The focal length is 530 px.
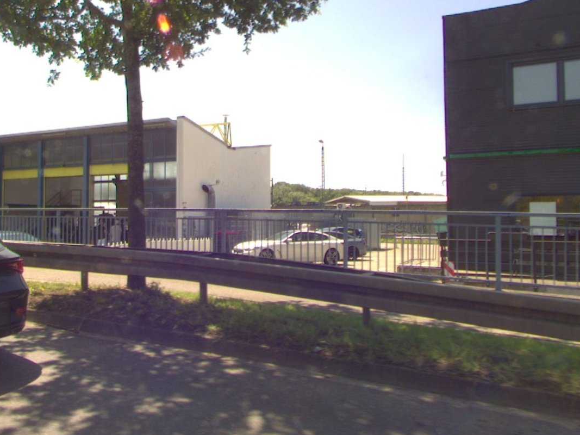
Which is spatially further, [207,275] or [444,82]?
[444,82]

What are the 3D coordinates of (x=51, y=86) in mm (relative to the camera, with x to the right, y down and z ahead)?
(-3724, -1956, 7858)

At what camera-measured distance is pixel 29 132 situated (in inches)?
1025

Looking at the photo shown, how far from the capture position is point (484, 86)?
1550 centimetres

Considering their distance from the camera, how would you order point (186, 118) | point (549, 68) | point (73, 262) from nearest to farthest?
point (73, 262) < point (549, 68) < point (186, 118)

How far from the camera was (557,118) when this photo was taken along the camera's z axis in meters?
14.9

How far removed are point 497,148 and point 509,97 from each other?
4.42ft

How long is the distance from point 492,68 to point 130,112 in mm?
11737

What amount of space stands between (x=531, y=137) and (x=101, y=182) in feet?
101

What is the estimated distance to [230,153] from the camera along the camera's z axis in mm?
28367

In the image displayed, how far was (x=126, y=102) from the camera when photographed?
6.96m

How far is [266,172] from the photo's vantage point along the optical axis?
110ft

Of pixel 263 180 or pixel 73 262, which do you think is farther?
pixel 263 180

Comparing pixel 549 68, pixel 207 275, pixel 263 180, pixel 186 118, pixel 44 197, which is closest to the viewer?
pixel 207 275

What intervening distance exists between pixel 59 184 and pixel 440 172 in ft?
87.2

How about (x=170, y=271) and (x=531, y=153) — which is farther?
(x=531, y=153)

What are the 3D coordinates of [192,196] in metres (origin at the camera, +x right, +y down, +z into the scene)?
(-4.60, -0.96, 24.62)

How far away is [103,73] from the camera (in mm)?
8027

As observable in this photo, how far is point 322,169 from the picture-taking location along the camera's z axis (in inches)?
2252

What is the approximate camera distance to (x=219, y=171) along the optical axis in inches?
1073

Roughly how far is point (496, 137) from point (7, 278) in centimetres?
1376

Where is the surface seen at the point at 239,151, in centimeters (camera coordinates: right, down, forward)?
(-286, -355, 2960)

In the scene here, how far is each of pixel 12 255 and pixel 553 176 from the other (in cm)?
1402
